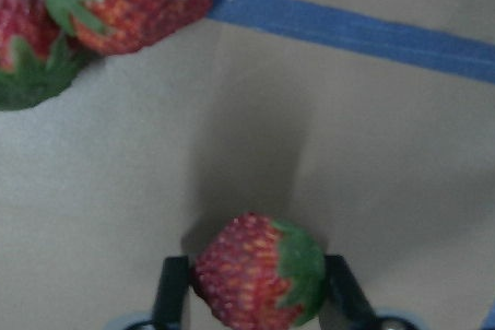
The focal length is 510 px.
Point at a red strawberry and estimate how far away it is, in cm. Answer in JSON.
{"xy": [260, 272], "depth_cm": 13.2}
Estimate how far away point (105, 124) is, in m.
0.14
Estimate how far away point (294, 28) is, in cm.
13.0
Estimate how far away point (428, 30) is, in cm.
12.8
